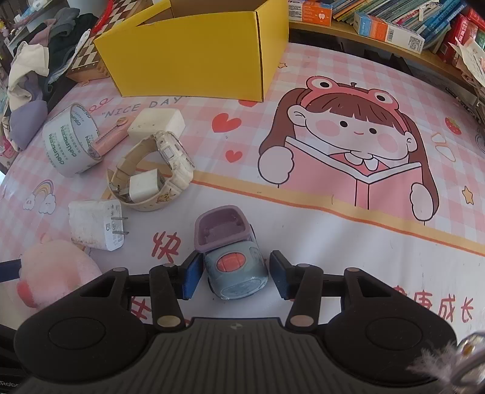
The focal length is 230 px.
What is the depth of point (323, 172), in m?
0.202
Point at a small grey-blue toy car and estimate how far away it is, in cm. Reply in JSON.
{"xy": [233, 267], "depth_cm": 11.7}
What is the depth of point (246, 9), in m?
0.295
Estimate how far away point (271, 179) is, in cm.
20.5
